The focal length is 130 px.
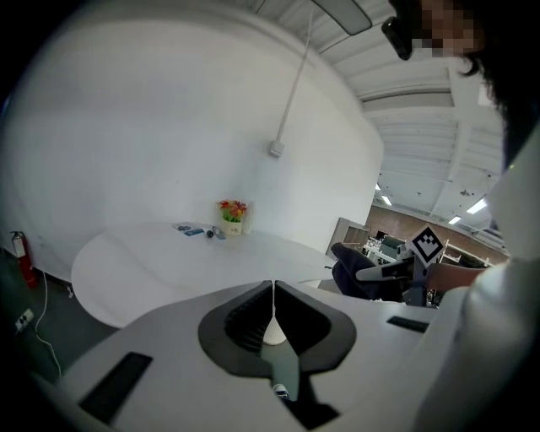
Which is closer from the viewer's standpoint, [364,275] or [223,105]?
[364,275]

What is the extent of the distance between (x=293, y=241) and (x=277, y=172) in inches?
20.10

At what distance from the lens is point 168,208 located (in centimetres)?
59.0

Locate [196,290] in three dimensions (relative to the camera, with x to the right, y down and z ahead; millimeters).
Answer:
(-200, 192, 283)

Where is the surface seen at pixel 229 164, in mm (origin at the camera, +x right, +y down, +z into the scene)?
(-248, -315, 687)

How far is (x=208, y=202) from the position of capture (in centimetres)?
69.5

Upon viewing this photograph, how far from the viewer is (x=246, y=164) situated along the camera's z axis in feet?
2.418

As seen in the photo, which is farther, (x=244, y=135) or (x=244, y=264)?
(x=244, y=135)

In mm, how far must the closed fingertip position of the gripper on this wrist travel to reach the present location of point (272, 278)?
373

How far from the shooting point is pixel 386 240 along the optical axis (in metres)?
2.915

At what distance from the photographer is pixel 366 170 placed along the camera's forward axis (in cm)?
147.3

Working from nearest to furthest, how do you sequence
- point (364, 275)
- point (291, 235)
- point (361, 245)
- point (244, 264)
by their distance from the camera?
point (364, 275) → point (244, 264) → point (291, 235) → point (361, 245)

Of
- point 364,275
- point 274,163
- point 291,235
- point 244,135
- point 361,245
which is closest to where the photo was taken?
point 364,275

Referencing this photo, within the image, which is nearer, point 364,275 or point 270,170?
point 364,275

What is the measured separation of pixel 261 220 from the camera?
0.898 metres

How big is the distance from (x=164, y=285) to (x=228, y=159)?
2.189 ft

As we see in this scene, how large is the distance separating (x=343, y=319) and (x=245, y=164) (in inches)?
31.68

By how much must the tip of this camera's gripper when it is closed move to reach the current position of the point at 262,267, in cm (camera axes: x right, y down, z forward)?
(-4.4, 14.7, 38.4)

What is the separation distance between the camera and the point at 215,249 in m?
0.512

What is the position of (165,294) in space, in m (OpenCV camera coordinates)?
(-0.256, 0.185, 0.227)

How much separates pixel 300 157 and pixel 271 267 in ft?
2.653

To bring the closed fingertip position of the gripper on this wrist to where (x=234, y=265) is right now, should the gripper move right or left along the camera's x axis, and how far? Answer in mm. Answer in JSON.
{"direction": "left", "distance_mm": 150}

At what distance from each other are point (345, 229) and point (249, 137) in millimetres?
1304

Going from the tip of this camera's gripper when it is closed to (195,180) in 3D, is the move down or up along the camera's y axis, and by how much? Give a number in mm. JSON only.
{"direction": "up", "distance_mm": 259}

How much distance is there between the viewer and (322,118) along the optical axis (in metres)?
0.897

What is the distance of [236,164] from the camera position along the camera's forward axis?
0.707 metres

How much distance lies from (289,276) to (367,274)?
0.319 m
